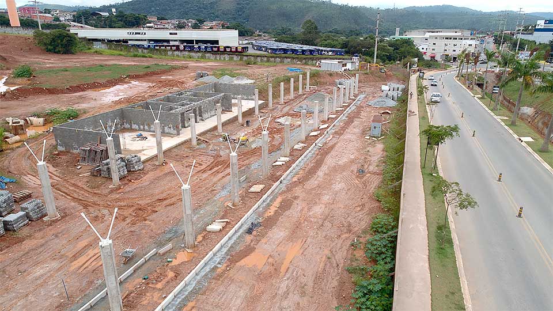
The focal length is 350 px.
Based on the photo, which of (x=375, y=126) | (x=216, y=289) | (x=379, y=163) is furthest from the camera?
(x=375, y=126)

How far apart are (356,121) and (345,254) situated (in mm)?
22881

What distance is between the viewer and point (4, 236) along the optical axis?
572 inches

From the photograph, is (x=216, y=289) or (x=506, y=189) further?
(x=506, y=189)

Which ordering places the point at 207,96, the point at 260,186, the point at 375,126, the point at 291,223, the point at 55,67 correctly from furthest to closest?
the point at 55,67, the point at 207,96, the point at 375,126, the point at 260,186, the point at 291,223

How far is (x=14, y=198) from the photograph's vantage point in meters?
17.2

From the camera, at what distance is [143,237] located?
48.1 feet

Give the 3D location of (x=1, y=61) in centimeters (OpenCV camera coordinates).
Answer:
(-4445, -1513, 5631)

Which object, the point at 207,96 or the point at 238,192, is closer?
the point at 238,192

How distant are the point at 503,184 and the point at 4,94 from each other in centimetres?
4703

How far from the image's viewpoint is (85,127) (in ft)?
82.0

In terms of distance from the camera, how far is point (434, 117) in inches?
1368

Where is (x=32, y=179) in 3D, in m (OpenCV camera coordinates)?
(-13.91, 1.40, 19.88)

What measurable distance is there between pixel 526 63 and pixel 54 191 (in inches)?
1430

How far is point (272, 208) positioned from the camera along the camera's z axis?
17.0m

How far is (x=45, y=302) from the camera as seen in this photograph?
36.6ft

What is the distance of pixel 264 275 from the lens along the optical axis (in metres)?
12.4

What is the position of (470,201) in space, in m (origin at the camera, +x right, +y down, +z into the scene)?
(7.43, 1.78, 13.35)

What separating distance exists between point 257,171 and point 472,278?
512 inches

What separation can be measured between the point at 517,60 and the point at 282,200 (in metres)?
28.2

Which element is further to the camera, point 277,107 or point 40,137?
point 277,107

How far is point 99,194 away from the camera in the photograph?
18.2m

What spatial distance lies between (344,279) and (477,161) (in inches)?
588
